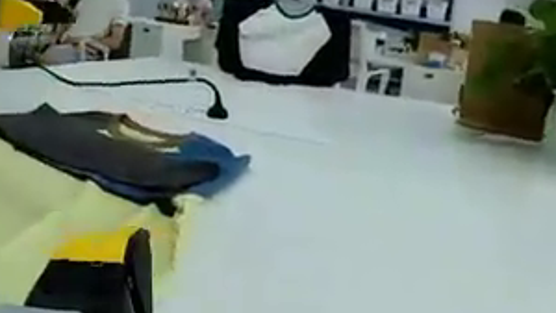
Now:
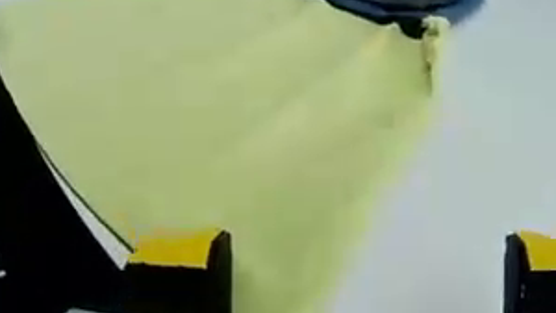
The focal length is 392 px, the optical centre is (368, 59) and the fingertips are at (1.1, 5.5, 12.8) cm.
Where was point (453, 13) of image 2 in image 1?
[208, 188]
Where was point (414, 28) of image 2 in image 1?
[168, 207]
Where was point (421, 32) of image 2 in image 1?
[173, 211]
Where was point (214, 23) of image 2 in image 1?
[3, 206]
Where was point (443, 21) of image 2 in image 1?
[194, 198]
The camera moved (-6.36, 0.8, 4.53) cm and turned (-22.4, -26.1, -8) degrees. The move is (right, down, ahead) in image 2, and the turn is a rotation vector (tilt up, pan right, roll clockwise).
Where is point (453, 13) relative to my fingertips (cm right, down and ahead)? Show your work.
Same point in image 1: (208, 188)
Lens distortion: too large to triangulate
Estimated depth ~ 34.4 cm
Right of the camera ~ 7.6 cm
Down from the camera ~ -4.1 cm
From the fingertips = (right, down, depth) - fingertips = (7.6, -4.1, 34.4) - (1.1, 5.5, 12.8) = (6.5, -9.6, 21.6) cm
Between the fingers? no
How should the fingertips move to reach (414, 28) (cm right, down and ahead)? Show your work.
Same point in image 1: (168, 207)
Lens distortion: too large to triangulate
Estimated depth ~ 30.2 cm
Right of the camera = (x - centre x) * depth / focal length = (414 - 368) * 30.2 / 392 = 3.5 cm
Down from the camera = (y - centre y) * depth / focal length = (28 - 59) * 30.2 / 392 = -2.4 cm
From the fingertips = (right, down, depth) - fingertips = (3.5, -2.4, 30.2) - (1.1, 5.5, 12.8) = (2.4, -7.9, 17.4) cm
Between the fingers? no
